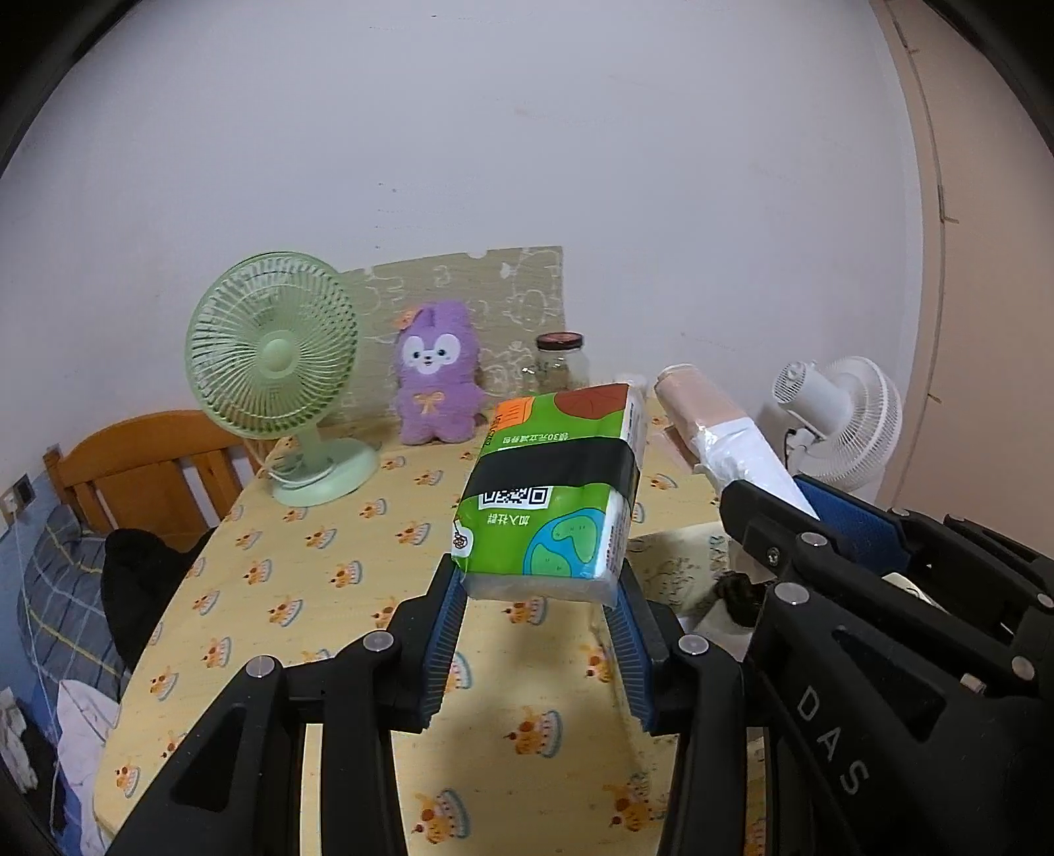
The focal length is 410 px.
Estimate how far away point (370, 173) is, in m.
0.50
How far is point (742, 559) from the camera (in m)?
0.13
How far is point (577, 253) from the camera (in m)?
0.62
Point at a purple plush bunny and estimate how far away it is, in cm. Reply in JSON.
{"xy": [437, 351], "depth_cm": 58.9}
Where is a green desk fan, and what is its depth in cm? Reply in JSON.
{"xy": [272, 337], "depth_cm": 35.7}
